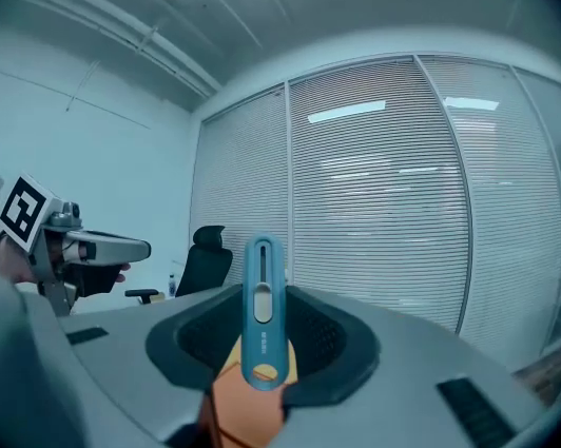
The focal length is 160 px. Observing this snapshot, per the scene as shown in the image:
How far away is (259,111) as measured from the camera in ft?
4.02

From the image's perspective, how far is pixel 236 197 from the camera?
1272mm

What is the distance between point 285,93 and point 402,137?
0.98 m

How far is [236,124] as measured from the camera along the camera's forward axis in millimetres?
1332

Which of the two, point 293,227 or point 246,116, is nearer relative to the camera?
point 293,227

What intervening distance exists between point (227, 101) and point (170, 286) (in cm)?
205.4

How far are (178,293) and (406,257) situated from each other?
1.56 metres

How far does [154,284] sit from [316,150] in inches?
77.77

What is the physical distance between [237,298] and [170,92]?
2.53 metres

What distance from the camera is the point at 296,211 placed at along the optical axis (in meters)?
1.04

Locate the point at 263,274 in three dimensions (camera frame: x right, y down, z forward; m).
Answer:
(-0.011, 0.034, 0.105)

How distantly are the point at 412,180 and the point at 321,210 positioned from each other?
1.884 ft

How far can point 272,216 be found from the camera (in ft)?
3.68

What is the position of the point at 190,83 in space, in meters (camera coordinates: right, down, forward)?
(-1.031, -1.622, 1.274)

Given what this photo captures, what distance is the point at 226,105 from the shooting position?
1.37 m

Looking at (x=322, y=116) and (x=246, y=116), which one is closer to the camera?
(x=322, y=116)

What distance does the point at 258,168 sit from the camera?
1194 millimetres

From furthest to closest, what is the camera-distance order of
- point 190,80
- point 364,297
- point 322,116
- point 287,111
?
point 190,80
point 287,111
point 322,116
point 364,297

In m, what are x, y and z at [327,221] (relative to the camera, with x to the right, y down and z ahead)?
(0.287, -0.011, 0.958)

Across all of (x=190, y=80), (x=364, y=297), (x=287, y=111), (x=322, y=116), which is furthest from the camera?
(x=190, y=80)

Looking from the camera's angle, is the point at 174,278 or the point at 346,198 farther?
the point at 174,278

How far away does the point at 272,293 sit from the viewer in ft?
0.33

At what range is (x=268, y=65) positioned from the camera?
1206 millimetres
